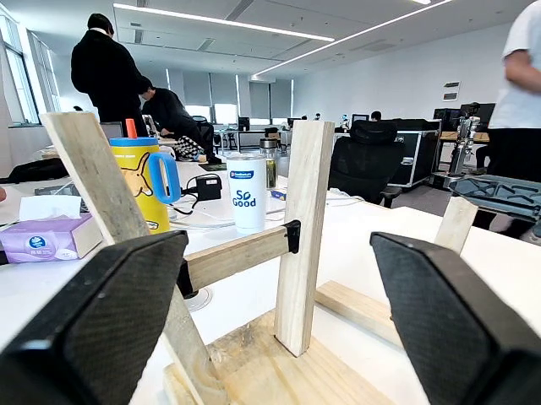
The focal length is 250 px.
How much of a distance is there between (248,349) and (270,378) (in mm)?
37

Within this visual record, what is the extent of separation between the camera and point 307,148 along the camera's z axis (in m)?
0.23

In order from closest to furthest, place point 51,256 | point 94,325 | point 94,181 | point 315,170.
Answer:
point 94,325 → point 94,181 → point 315,170 → point 51,256

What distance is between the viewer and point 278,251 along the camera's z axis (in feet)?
0.72

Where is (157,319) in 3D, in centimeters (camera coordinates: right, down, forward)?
(-3.5, 3.0, 7.6)

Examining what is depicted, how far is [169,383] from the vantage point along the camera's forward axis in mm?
219

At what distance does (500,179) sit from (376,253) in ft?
0.72

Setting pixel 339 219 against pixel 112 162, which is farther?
pixel 339 219

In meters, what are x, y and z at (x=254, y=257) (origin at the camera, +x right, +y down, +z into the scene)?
(-0.017, 0.030, 0.204)

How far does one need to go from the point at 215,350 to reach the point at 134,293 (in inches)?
8.37

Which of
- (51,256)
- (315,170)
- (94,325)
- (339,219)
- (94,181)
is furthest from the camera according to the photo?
(339,219)

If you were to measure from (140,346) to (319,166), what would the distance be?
188 mm

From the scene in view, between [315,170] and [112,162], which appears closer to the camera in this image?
[112,162]

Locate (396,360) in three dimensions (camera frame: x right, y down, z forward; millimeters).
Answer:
(124, 146, 266)

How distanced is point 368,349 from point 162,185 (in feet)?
1.47

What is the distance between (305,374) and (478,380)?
0.674ft

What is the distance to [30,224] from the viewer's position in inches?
18.10

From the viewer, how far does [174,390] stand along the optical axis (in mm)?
213

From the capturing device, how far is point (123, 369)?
6.1 cm

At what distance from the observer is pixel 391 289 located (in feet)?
0.27

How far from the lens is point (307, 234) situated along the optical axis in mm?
230

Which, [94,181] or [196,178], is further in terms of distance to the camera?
[196,178]

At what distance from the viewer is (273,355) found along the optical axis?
242mm
